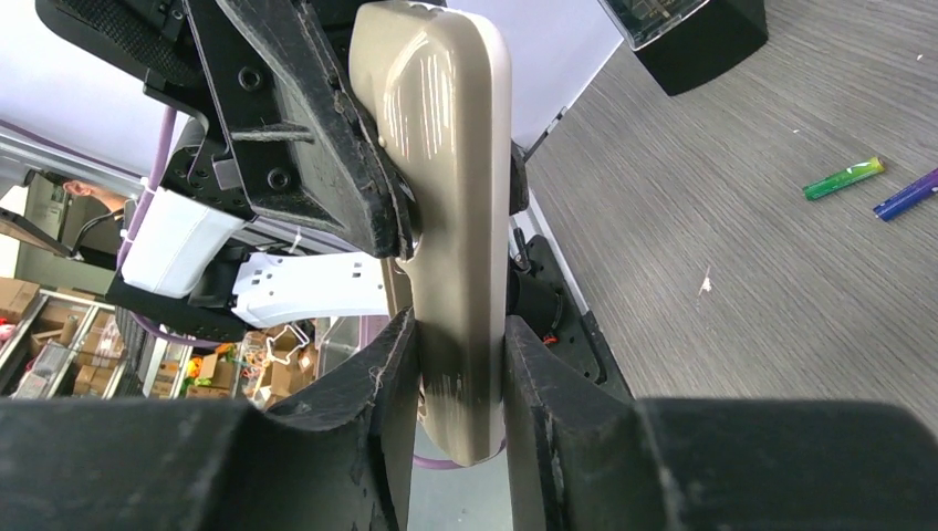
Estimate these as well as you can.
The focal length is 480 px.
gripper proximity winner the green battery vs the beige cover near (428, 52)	beige cover
